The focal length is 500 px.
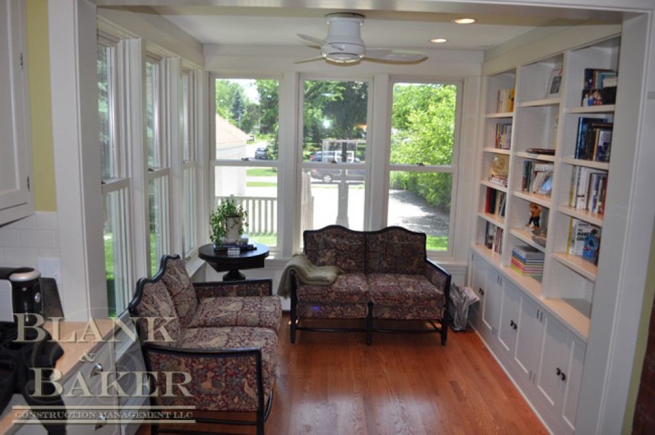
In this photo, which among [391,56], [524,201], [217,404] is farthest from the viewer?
[524,201]

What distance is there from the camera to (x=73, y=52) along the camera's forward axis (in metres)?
2.26

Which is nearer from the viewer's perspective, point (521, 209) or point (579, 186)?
point (579, 186)

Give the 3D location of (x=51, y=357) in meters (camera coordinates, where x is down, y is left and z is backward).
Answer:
(0.57, 1.12, -2.04)

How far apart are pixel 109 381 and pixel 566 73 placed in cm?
331

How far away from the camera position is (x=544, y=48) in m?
3.62

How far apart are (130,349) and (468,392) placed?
2387mm

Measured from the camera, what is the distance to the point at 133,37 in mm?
3215

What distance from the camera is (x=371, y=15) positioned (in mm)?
3316

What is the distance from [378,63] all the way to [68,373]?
3.89 m

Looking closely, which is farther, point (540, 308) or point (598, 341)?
point (540, 308)

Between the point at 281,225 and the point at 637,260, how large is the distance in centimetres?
352

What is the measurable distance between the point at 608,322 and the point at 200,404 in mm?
2234

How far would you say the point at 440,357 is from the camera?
169 inches

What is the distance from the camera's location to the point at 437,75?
16.3 feet

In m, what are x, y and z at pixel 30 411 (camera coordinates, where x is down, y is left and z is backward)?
(0.71, 1.09, -1.85)

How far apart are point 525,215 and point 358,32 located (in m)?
2.15

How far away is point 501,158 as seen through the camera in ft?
15.5

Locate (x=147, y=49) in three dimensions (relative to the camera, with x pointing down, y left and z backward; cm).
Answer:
(-119, 128, -357)

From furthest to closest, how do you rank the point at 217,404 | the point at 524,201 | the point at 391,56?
the point at 524,201, the point at 391,56, the point at 217,404

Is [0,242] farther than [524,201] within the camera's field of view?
No

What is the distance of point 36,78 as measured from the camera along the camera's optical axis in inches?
89.9

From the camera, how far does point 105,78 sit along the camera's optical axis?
3.04 m
